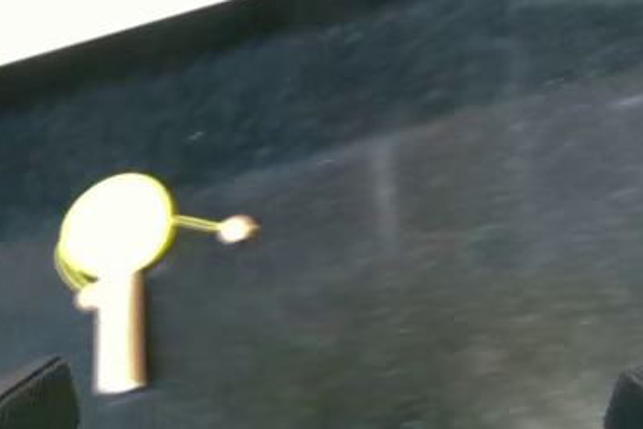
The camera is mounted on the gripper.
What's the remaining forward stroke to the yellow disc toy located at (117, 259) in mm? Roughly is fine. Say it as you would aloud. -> One hundred forty-five millimetres.
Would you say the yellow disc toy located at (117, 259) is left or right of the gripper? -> Left.
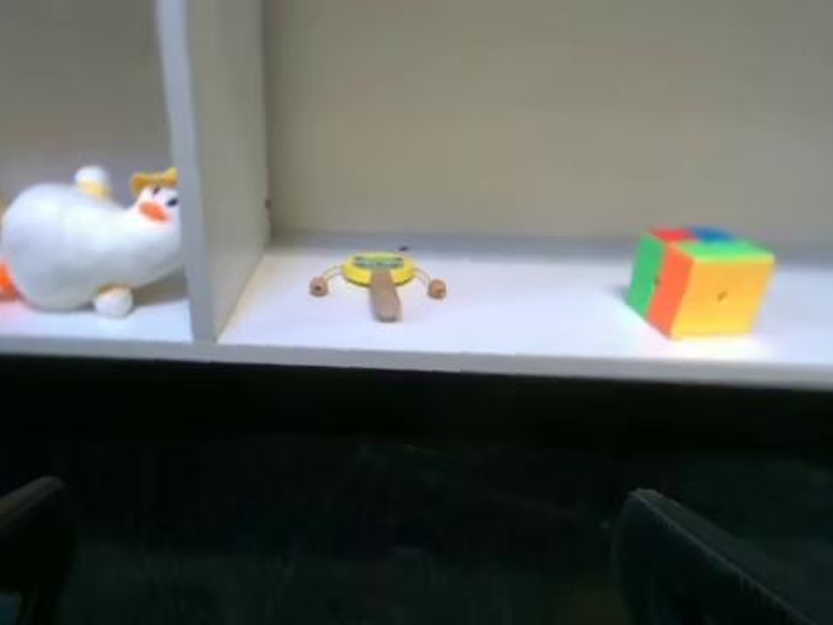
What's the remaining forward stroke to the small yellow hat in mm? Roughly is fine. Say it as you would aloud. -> Two hundred sixty-four millimetres.
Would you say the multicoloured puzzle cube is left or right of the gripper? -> Right.
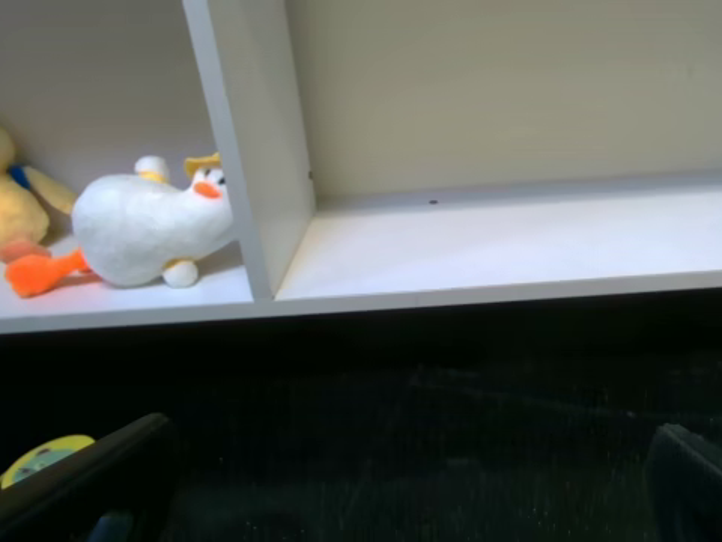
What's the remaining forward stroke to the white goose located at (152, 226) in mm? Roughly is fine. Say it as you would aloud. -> Two hundred twenty-five millimetres.
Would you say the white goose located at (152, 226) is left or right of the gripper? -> Left.
